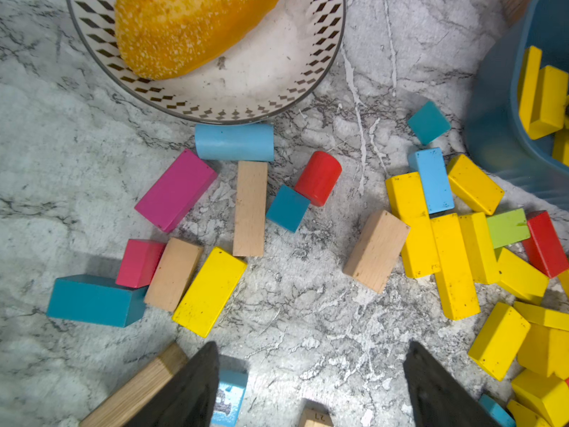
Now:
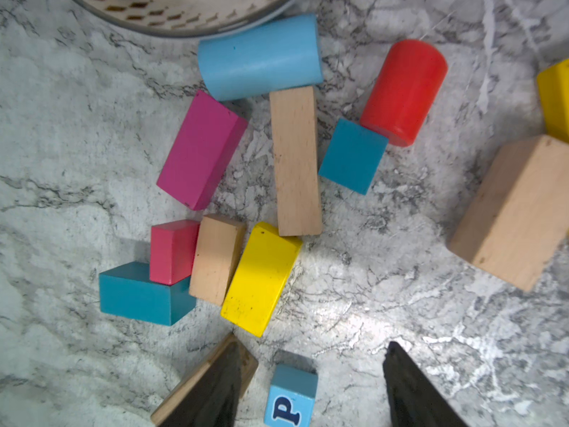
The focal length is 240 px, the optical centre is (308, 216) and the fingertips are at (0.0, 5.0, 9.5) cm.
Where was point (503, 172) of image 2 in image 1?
[369, 227]
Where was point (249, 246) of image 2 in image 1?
[207, 262]
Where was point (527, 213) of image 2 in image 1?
[378, 249]
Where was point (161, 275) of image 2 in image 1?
[129, 279]
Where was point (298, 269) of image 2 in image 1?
[242, 284]
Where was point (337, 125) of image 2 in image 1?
[280, 188]
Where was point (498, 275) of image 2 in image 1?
[367, 285]
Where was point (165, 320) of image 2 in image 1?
[119, 322]
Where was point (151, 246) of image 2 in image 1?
[124, 254]
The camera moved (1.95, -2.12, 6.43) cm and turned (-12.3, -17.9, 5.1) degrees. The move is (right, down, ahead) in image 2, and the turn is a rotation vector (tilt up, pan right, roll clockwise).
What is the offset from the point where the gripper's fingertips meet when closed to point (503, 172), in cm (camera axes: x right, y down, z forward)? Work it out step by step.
Same point in image 1: (369, 227)
Lens distortion: small
Corrected for the turn = (369, 227) rotated by (12.3, 17.9, -5.1) degrees = (459, 162)
Shift in x = 459 - 503 = -44 px
Pixels from centre = 459 - 308 = 151 px
Depth = (focal length · move right - pixels from centre · move ahead) / shift = (240 · 1.95 - 151 · 6.43) / (-44) = (468 - 970.93) / (-44) = -502.93 / (-44) = 11.4 cm
Right of the camera = (x - centre x) · depth / focal length = (503 - 308) · 11.4 / 240 = 9.3 cm
Down from the camera = (y - centre y) · depth / focal length = (172 - 216) · 11.4 / 240 = -2.1 cm
From the fingertips = (right, down, depth) - fingertips = (9.3, -2.1, 11.4) - (0.0, 5.0, 9.5) = (9.3, -7.1, 1.9) cm
Is that point where the fingertips would close? no
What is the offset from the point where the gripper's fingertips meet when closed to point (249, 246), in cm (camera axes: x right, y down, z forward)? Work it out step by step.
Same point in image 1: (207, 262)
Lens distortion: small
Corrected for the turn = (207, 262) rotated by (12.3, 17.9, -5.1) degrees = (290, 213)
Shift in x = 290 - 249 = 41 px
Pixels from centre = 290 - 308 = -18 px
Depth = (focal length · move right - pixels from centre · move ahead) / shift = (240 · 1.95 - (-18) · 6.43) / 41 = (468 - (-115.74)) / 41 = 583.74 / 41 = 14.2 cm
Right of the camera ≈ -3.5 cm
Down from the camera ≈ 1.6 cm
From the fingertips = (right, down, depth) - fingertips = (-3.5, 1.6, 14.2) - (0.0, 5.0, 9.5) = (-3.5, -3.4, 4.7) cm
Is that point where the fingertips would close? no
